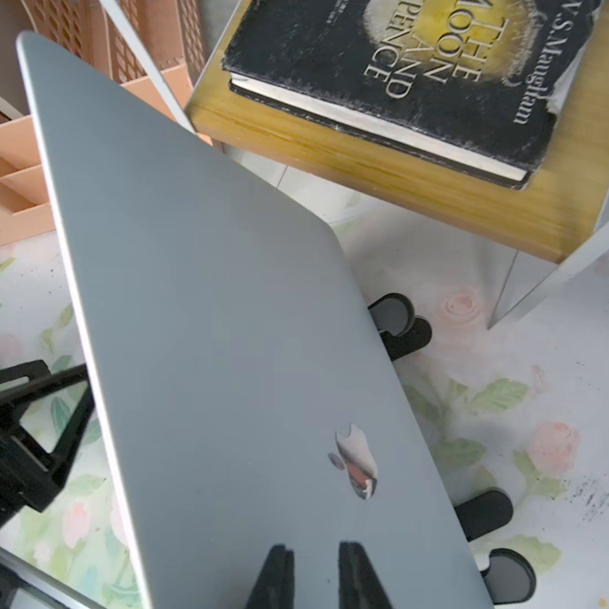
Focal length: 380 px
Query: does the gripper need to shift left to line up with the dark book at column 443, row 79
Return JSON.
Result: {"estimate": false}
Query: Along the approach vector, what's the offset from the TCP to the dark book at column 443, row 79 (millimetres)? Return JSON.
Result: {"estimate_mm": 226}
